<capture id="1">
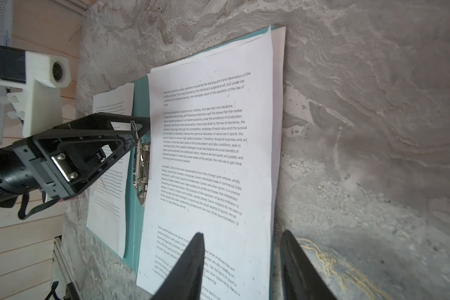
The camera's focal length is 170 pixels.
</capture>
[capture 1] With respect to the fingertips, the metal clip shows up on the left side of the frame.
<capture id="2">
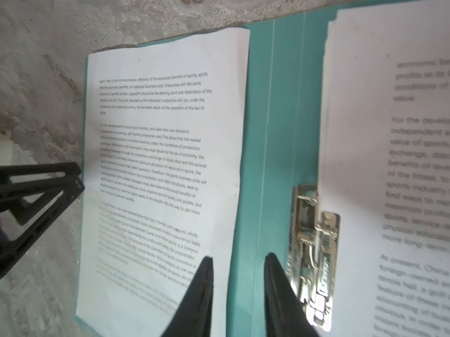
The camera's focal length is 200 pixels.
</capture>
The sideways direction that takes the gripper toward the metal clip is right.
